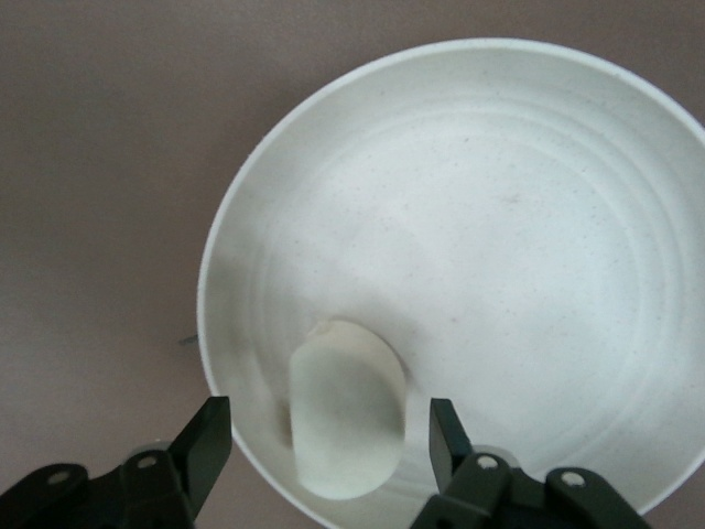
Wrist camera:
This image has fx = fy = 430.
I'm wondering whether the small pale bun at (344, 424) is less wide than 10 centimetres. yes
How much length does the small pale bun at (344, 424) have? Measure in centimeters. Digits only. 7
